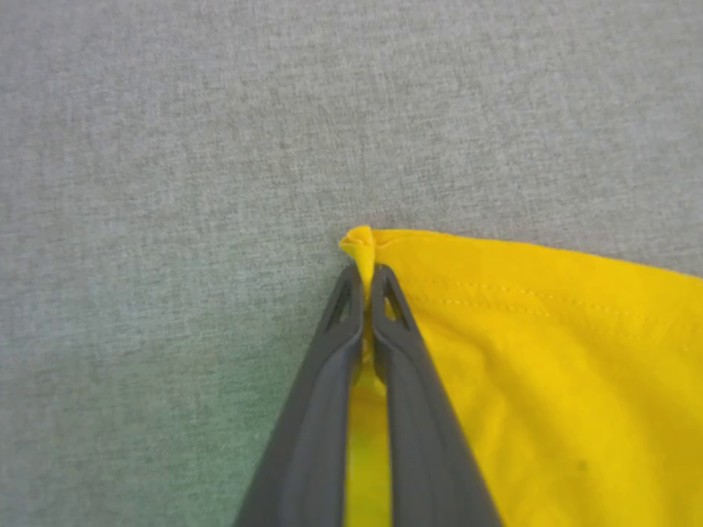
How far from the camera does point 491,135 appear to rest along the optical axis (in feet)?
0.30

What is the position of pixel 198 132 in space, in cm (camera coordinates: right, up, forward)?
(-4.1, 3.5, 9.3)

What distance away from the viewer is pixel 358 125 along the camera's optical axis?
0.302ft

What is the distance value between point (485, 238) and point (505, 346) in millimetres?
29

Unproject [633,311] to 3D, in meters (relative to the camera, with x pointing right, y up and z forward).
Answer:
(0.076, -0.013, 0.094)

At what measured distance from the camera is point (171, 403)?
0.09 metres

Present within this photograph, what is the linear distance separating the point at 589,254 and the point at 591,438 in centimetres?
4.9

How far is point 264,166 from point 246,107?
1.7 cm

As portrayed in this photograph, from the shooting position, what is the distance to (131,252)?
0.09 meters

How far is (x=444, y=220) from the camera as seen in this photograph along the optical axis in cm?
9.2

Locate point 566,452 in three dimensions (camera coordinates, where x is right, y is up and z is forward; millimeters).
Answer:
(56, -50, 92)

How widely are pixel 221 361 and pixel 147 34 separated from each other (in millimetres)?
92

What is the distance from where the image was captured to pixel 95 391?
0.305ft

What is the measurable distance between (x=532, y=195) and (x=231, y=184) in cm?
7.8

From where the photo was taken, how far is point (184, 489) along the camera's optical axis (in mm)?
93

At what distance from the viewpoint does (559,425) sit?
0.09m

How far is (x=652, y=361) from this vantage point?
0.310ft

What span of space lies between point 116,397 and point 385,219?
8.4cm
